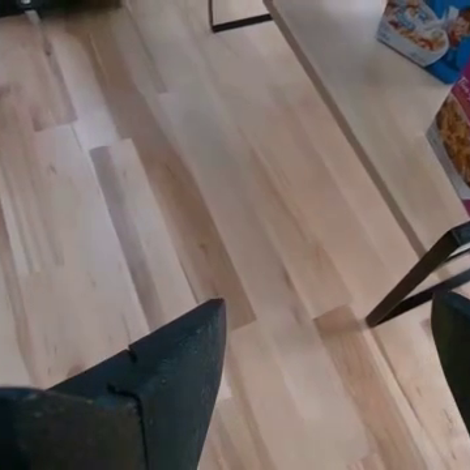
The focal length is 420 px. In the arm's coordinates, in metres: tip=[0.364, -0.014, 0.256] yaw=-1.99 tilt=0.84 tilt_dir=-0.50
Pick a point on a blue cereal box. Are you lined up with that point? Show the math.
Blue cereal box: pixel (432, 30)
Where the gripper would land if lowered vertically: (277, 408)
Error right in the picture: about 0.098 m
Error up in the picture: about 0.234 m
Picture right, in the arm's axes = (cos(yaw), sin(yaw)) = (cos(-1.99), sin(-1.99)) = (-0.407, -0.913)
Picture up, in the arm's axes = (-sin(yaw), cos(yaw)) = (0.913, -0.407)
Move = error right * picture right + error up * picture up = 0.098 * (-0.407, -0.913) + 0.234 * (0.913, -0.407) = (0.174, -0.185) m
New position = tip + move = (0.364, -0.014) + (0.174, -0.185) = (0.538, -0.199) m
Distance to move = sqrt(0.174^2 + (-0.185)^2) = 0.254 m
Lined up (within 0.02 m)? 0.254 >= 0.02, so no
